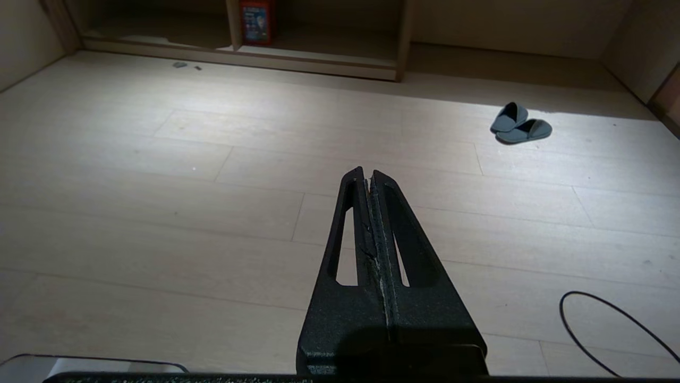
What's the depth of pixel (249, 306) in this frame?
Pixel (249, 306) sits about 81.4 centimeters away.
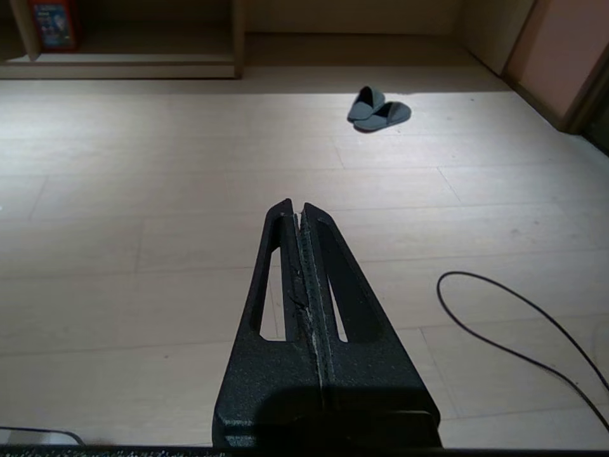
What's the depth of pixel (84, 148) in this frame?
Pixel (84, 148) sits about 125.7 centimeters away.
